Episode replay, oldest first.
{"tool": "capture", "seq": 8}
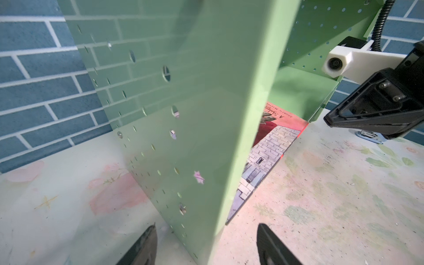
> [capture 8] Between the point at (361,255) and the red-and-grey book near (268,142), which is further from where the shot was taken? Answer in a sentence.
I think the point at (361,255).
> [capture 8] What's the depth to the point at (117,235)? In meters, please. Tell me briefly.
0.222 metres, roughly.
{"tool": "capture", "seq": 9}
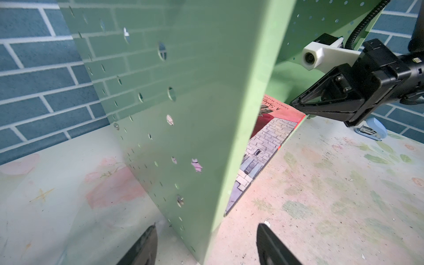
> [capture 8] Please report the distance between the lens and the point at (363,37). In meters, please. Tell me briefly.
Close to 0.336 metres.
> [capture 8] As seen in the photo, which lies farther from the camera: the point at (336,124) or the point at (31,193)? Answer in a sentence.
The point at (31,193) is deeper.
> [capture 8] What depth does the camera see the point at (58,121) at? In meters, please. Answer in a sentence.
The camera is 0.323 metres from the point at (58,121).
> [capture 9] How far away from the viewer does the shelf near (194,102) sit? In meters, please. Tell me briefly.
0.059 metres.
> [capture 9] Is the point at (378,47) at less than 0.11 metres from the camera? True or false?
false
